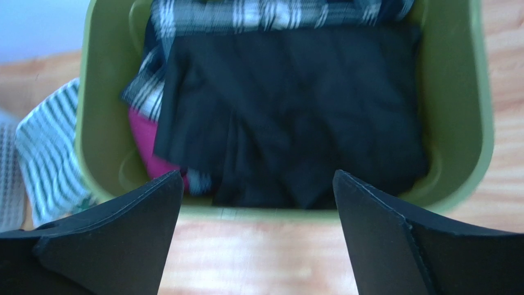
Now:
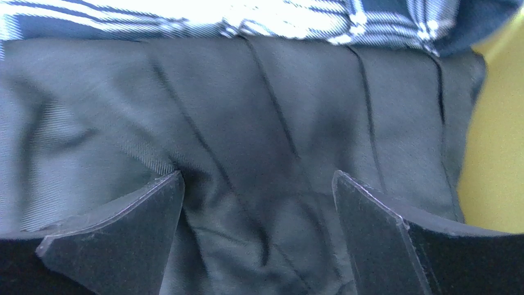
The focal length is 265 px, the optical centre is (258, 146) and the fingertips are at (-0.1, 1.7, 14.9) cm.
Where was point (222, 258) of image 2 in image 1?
[270, 147]
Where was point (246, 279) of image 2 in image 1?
[283, 155]
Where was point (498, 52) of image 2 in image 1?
[426, 17]
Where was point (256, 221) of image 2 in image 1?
[284, 122]
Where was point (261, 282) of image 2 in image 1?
[292, 158]
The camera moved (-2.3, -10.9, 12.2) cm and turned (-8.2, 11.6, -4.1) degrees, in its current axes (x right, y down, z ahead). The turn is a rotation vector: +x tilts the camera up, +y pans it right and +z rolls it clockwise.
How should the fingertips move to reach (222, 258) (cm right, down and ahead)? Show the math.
Match in image 1: (270, 147)
Lens distortion: small
With the camera's turn undone = (270, 147) rotated by (8.2, -11.6, 4.1) degrees = (217, 107)
Disparity in y = 107 − 258 = -151 px
Pixels from centre = 107 − 146 = -39 px
Depth = (focal length × move down − pixels from centre × move ahead) ÷ disparity = (265 × (-10.9) − (-39) × 12.2) ÷ (-151) = (-2888.5 − (-475.8)) ÷ (-151) = -2412.7 ÷ (-151) = 16.0 cm
Right of the camera = (x − centre x) × depth ÷ focal length = (222 − 258) × 16.0 ÷ 265 = -2.2 cm
Down from the camera = (y − centre y) × depth ÷ focal length = (258 − 146) × 16.0 ÷ 265 = 6.8 cm
Offset = (right, down, depth) − fingertips = (-2.2, 6.8, 16.0) − (-0.1, 1.7, 14.9) = (-2.1, 5.1, 1.1) cm
Between the fingers? no
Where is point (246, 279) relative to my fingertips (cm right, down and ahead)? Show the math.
Match in image 1: (283, 155)
Lens distortion: small
With the camera's turn undone = (283, 155) rotated by (8.2, -11.6, 4.1) degrees = (230, 117)
Disparity in y = 117 − 279 = -162 px
Pixels from centre = 117 − 146 = -29 px
Depth = (focal length × move down − pixels from centre × move ahead) ÷ disparity = (265 × (-10.9) − (-29) × 12.2) ÷ (-162) = (-2888.5 − (-353.8)) ÷ (-162) = -2534.7 ÷ (-162) = 15.6 cm
Right of the camera = (x − centre x) × depth ÷ focal length = (246 − 258) × 15.6 ÷ 265 = -0.7 cm
Down from the camera = (y − centre y) × depth ÷ focal length = (279 − 146) × 15.6 ÷ 265 = 7.8 cm
Offset = (right, down, depth) − fingertips = (-0.7, 7.8, 15.6) − (-0.1, 1.7, 14.9) = (-0.6, 6.1, 0.7) cm
Between the fingers? no
